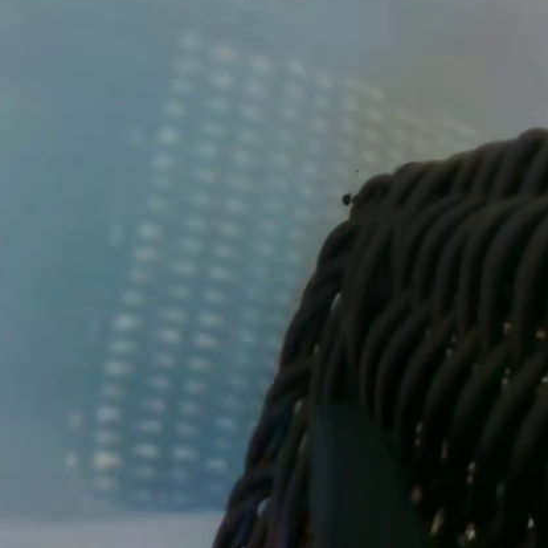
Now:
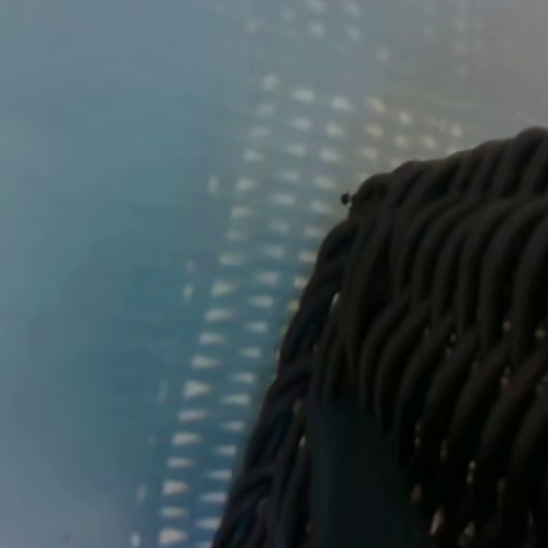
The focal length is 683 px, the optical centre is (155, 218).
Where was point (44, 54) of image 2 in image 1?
out of view
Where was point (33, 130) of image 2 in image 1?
out of view
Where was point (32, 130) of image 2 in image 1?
out of view
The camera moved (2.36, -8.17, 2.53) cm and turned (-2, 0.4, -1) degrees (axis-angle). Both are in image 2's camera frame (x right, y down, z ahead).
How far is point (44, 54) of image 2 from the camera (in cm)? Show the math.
Same point in image 1: out of view, so can't triangulate
Depth by eye ≈ 16.3 cm
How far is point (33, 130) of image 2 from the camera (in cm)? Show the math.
Same point in image 1: out of view, so can't triangulate
Depth by eye ≈ 16.4 cm
